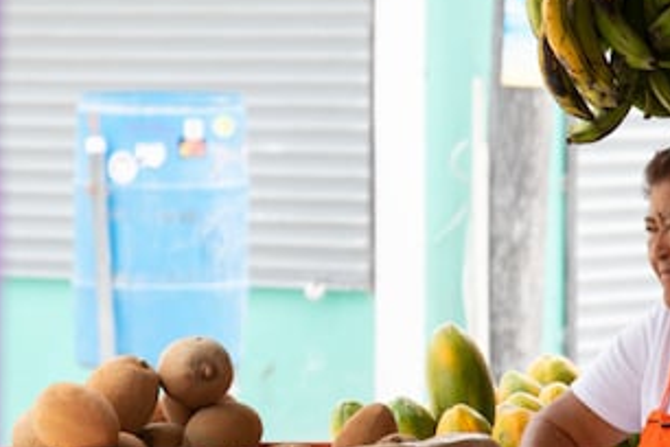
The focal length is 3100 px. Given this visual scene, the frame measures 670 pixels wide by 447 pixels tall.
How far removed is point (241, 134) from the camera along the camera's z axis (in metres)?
14.1

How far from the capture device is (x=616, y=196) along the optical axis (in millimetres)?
15168

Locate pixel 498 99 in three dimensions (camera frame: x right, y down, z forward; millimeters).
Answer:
(674, -512, 12840)

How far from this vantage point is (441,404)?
26.3 ft

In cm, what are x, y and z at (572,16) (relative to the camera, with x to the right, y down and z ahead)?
(46, -40, 599)

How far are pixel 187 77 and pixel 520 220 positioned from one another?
9.75 ft

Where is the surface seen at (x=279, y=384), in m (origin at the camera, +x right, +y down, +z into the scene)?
(-0.27, 0.77, 14.90)

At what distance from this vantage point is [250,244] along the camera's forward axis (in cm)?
1519

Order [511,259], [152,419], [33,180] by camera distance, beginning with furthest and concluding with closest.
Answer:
1. [33,180]
2. [511,259]
3. [152,419]

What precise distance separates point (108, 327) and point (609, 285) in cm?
260

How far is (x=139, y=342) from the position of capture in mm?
14024

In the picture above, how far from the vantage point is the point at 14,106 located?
51.9 ft

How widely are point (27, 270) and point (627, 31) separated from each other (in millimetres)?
10124

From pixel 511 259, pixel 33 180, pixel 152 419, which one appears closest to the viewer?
pixel 152 419

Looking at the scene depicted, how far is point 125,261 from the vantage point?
45.9ft

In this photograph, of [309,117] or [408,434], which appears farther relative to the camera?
[309,117]

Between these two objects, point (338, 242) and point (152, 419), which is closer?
point (152, 419)

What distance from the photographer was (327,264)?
14990mm

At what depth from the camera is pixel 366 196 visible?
14.9m

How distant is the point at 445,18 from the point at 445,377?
6250 mm

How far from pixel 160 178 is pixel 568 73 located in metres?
7.87

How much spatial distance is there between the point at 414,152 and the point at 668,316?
7932 mm
